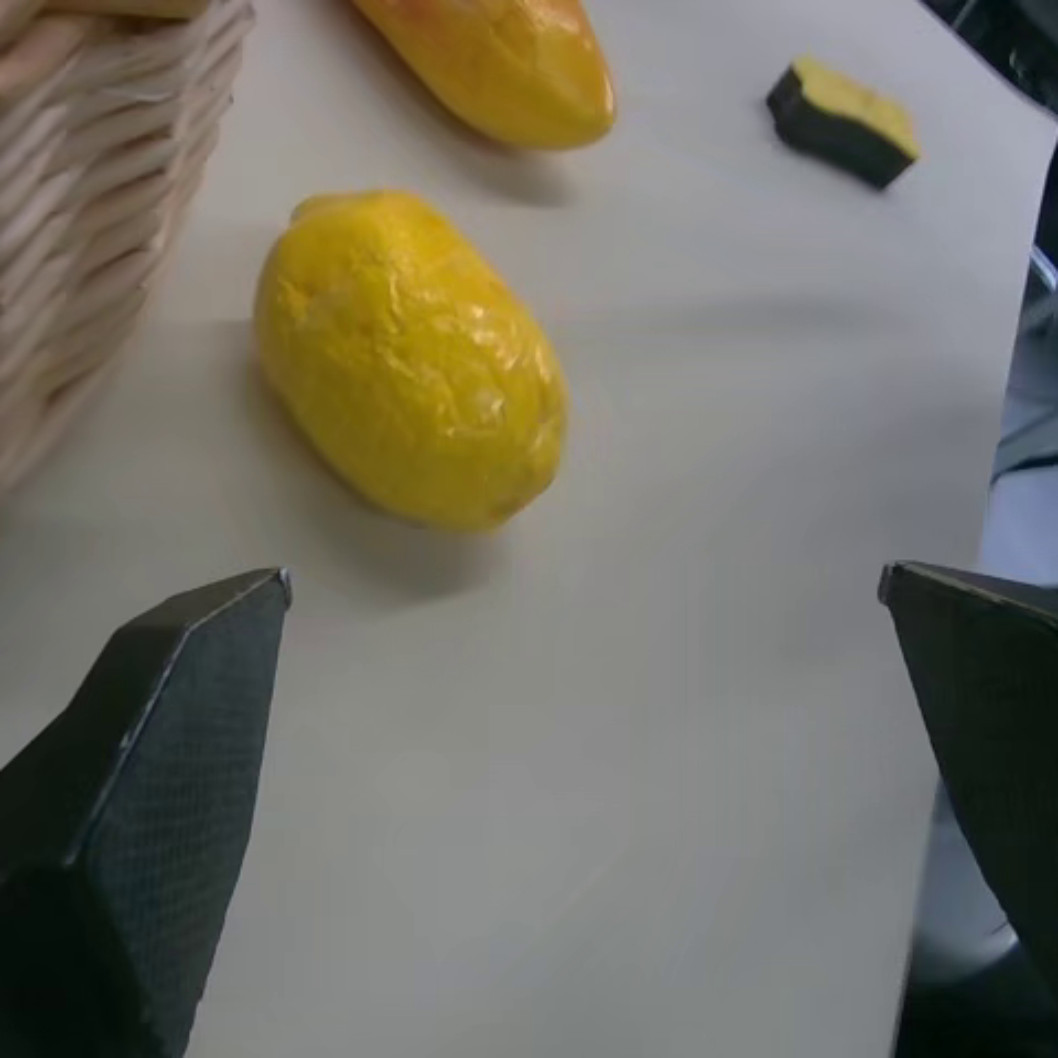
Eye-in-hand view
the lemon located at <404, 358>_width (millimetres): 51
